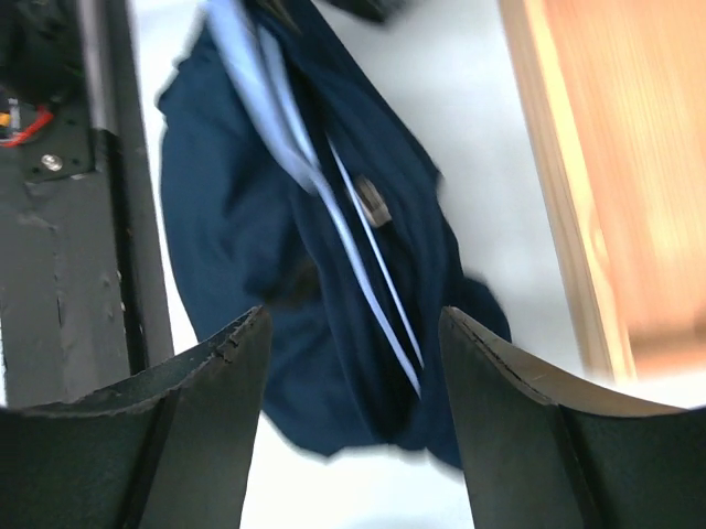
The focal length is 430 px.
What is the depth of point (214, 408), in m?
0.092
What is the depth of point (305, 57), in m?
0.227
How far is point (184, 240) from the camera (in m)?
0.374
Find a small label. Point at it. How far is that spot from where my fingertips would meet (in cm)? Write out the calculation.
Where the fingertips would meet: pixel (354, 316), depth ~ 14.9 cm
Small label: pixel (373, 202), depth ~ 30.7 cm
Ahead = object depth - fingertip depth = 30.7 - 14.9 = 15.8 cm
Right of the fingertips ~ 1.2 cm
Down from the fingertips ~ -6.3 cm
Total distance = sqrt(ahead**2 + right**2 + down**2) = sqrt(15.8**2 + 1.2**2 + (-6.3)**2) = 17.1 cm
